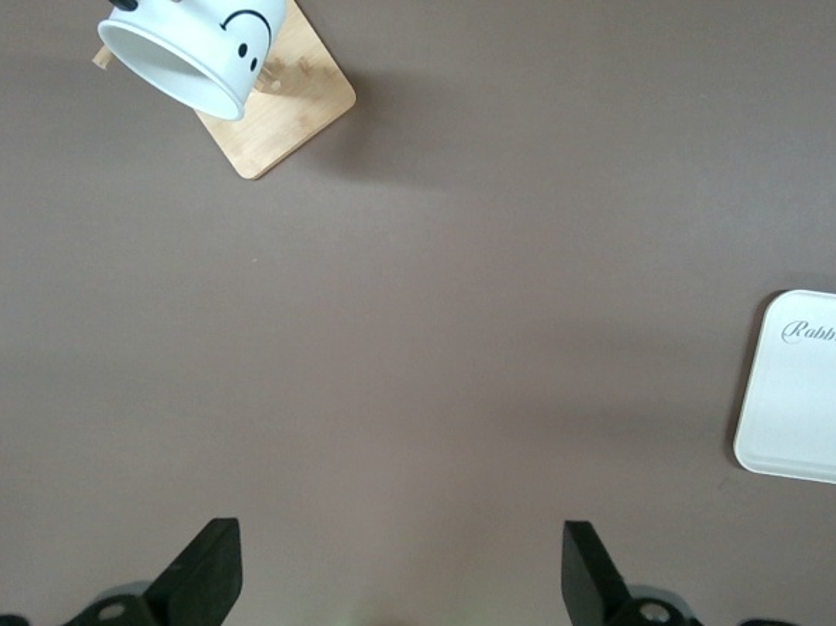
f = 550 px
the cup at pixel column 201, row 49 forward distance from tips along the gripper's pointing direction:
19.1 centimetres
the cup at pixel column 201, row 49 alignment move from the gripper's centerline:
13.5 centimetres to the left, then 22.8 centimetres up
